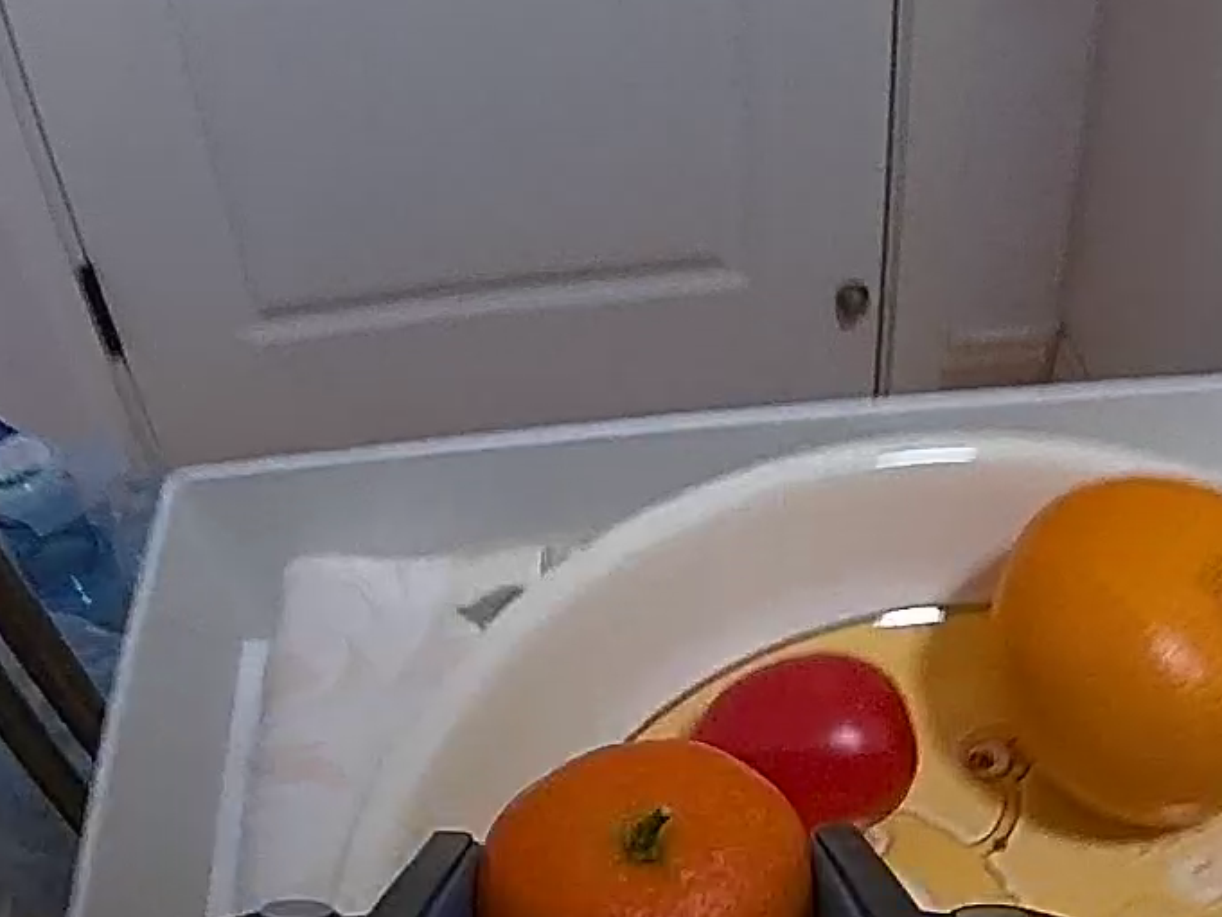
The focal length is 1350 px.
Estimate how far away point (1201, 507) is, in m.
0.200
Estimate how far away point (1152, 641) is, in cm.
18.8
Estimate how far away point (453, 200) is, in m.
1.166
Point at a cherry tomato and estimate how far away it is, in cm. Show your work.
Position in the image: (822, 721)
Edges: (747, 673), (904, 796)
Apparent size = √((904 − 747)² + (796 − 673)²) = 199 px
Physical size ≈ 3.1 cm
Depth = focal length × physical size ÷ apparent size = 1350 × 3.1 ÷ 199 = 21.0 cm
